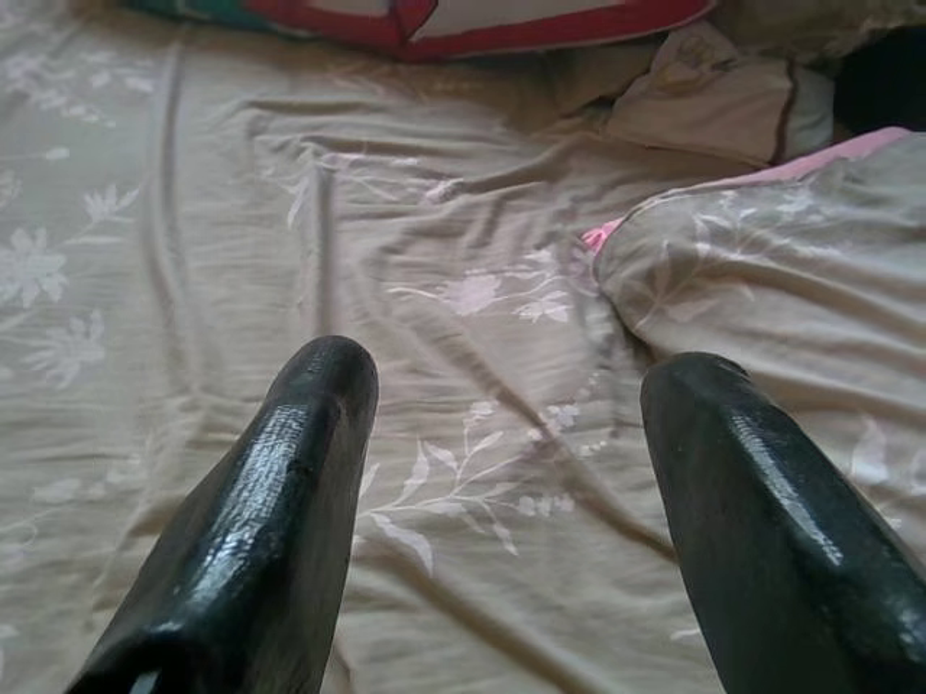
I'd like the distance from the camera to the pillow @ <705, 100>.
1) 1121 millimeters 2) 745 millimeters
2)

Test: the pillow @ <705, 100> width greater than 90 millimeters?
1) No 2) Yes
2)

